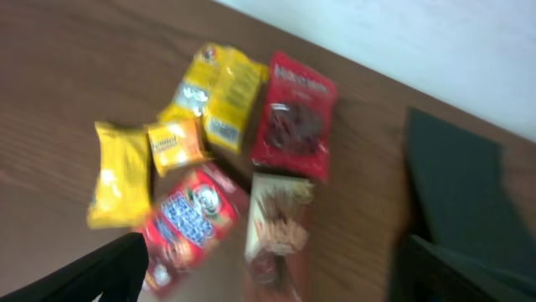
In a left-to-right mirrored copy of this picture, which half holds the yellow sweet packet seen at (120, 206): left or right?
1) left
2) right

2)

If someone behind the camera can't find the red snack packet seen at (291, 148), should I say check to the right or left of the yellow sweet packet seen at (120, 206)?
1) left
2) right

2)

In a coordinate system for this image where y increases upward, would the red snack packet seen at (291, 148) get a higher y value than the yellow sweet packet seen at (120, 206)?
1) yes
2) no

1)

